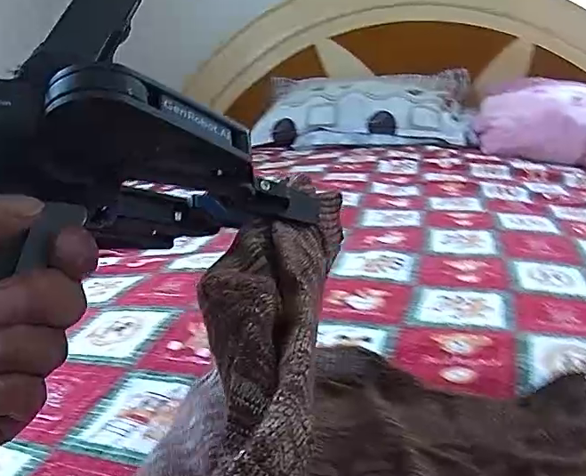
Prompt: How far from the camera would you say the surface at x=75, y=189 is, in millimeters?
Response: 190 mm.

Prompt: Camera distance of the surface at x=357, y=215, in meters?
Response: 0.757 m.

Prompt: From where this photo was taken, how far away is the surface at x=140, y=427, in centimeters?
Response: 31.7 cm.

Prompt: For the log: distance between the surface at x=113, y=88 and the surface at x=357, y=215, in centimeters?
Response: 60.5 cm.

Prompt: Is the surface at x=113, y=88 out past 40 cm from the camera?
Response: No.

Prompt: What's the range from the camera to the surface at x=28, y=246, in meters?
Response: 0.175 m.

